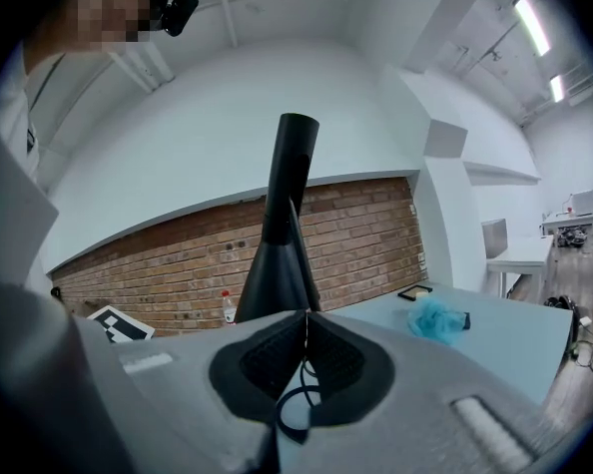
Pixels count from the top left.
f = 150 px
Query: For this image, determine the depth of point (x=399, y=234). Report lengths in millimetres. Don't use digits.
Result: Seven hundred seventy-nine millimetres
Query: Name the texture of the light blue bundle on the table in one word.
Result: Crumpled
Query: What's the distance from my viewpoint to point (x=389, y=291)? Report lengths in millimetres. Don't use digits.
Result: Seven hundred fifty-five millimetres
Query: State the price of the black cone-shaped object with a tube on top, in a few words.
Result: Can't tell from the photo
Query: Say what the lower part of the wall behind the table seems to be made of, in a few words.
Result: Reddish-brown bricks
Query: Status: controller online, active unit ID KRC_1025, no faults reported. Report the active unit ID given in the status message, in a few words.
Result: KRC_1025
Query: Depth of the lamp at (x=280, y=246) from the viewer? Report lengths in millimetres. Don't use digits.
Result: One hundred eighty-nine millimetres
